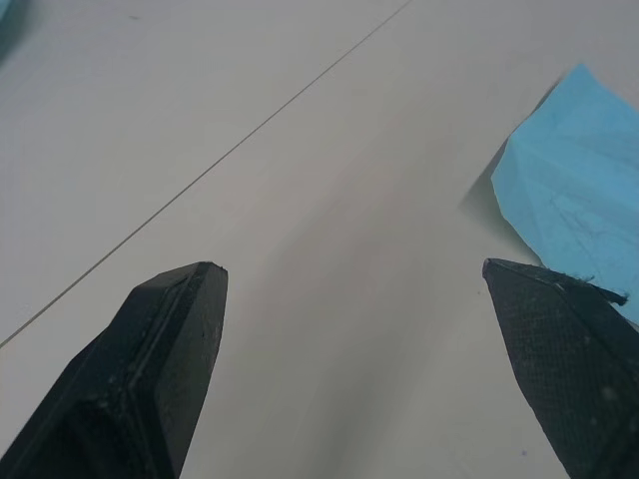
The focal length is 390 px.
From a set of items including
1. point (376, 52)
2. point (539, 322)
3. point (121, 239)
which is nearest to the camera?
point (539, 322)

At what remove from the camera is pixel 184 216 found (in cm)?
22.5

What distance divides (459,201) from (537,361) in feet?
0.527

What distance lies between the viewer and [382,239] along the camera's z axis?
0.215 m

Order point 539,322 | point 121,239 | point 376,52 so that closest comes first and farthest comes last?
point 539,322 → point 121,239 → point 376,52

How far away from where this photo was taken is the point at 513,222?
21.7cm

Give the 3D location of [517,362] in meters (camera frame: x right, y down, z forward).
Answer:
(0.043, 0.027, 0.085)

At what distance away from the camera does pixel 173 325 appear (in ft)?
0.215

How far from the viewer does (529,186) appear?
0.229m

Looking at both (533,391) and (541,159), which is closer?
(533,391)

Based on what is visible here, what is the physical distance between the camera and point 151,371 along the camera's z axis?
5.9cm

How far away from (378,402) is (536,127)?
201 mm

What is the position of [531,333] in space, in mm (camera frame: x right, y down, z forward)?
(43, 19, 78)

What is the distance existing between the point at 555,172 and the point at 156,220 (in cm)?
23.6

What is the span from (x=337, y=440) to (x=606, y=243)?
0.589 ft

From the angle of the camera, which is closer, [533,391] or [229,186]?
[533,391]

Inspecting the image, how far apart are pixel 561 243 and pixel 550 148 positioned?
6.6cm

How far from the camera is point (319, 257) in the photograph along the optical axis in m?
0.209

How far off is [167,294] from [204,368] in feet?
0.064

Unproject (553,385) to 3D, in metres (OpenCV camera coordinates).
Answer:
(0.043, 0.027, 0.071)

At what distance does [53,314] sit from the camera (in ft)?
0.645

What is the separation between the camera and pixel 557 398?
0.229ft
